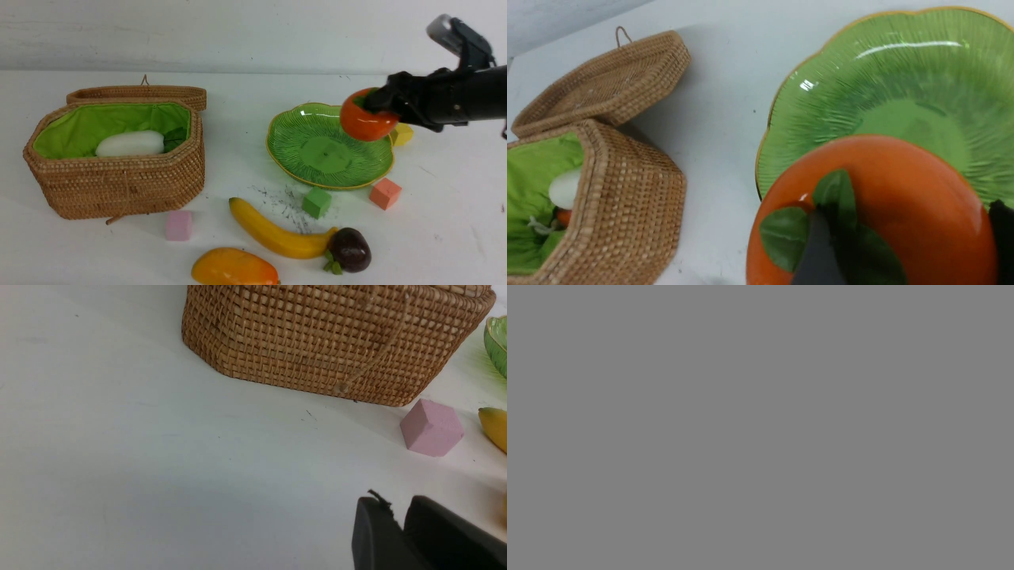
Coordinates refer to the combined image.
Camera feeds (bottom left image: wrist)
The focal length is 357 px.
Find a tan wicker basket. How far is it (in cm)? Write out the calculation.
Pixel: (317, 336)
Edge pixels: (186, 346), (459, 346)
Size in the image = 459 − 186 = 273 px
Physical size ≈ 24.7 cm
Depth = focal length × physical size / size in the image = 357 × 24.7 / 273 = 32.3 cm
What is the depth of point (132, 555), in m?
0.193
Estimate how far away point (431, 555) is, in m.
0.101
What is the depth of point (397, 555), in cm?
8.0
